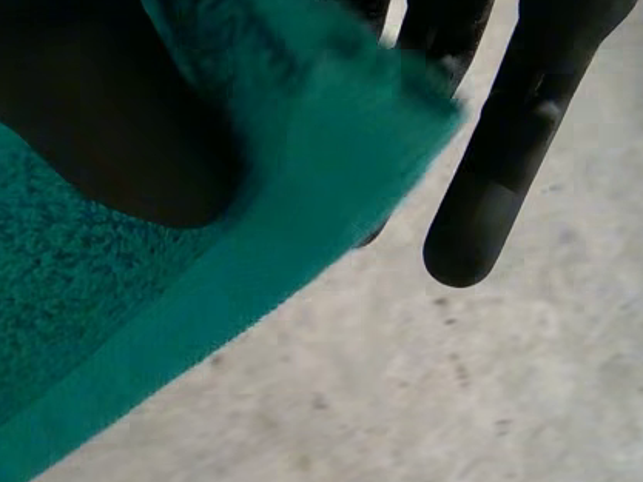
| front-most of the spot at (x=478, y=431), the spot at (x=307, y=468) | the spot at (x=307, y=468) |
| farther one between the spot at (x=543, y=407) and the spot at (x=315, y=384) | the spot at (x=543, y=407) |
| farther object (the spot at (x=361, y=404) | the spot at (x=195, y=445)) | the spot at (x=361, y=404) |
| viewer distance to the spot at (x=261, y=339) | 0.561 metres |
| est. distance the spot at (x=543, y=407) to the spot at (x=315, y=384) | 0.269 metres |
